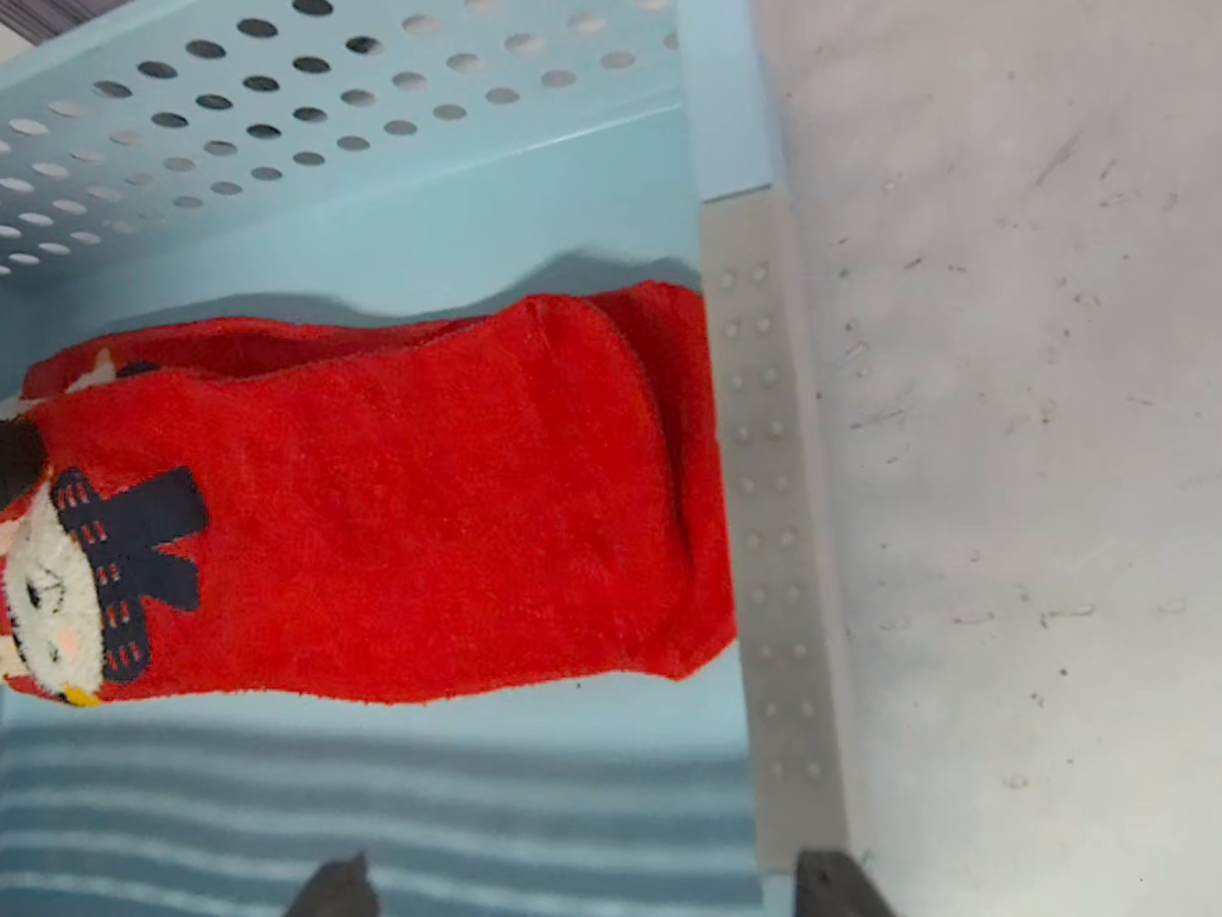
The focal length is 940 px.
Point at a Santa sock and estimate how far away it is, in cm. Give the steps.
Pixel: (418, 512)
Opposite edges: (331, 327), (363, 699)
Size in pixels = √((363 − 331)² + (699 − 327)²) = 373 px
Real size ≈ 9.2 cm
Depth = focal length × real size / size in pixels = 940 × 9.2 / 373 = 23.2 cm
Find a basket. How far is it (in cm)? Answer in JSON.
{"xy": [438, 110], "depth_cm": 22.9}
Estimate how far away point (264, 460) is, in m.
0.24
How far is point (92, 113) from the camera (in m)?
0.23
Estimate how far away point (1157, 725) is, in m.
0.17
